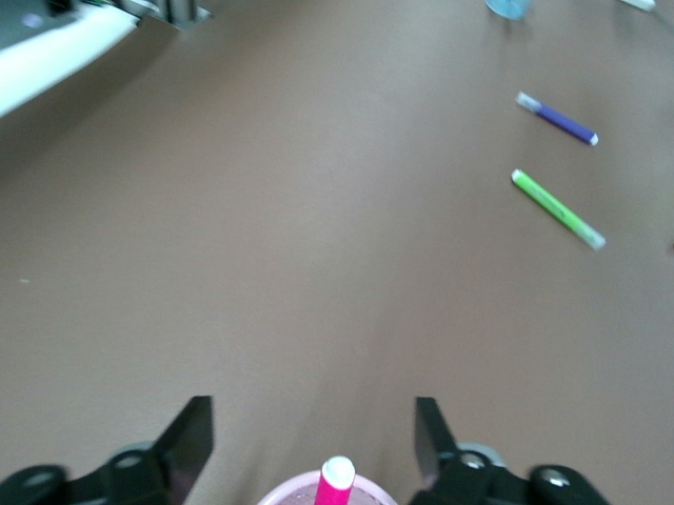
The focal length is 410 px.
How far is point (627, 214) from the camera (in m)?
0.53
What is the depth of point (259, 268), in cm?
35.7
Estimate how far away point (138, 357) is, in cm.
29.3
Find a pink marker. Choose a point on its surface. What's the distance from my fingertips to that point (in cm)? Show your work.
Where the fingertips would meet: pixel (314, 411), depth ≈ 16.4 cm
Pink marker: pixel (338, 472), depth ≈ 18.2 cm
Ahead = object depth - fingertip depth = 18.2 - 16.4 = 1.8 cm
Right of the fingertips ≈ 1.0 cm
Down from the fingertips ≈ 3.5 cm
Straight-line distance = √(ahead² + right² + down²) = √(1.8² + 1.0² + 3.5²) = 4.1 cm
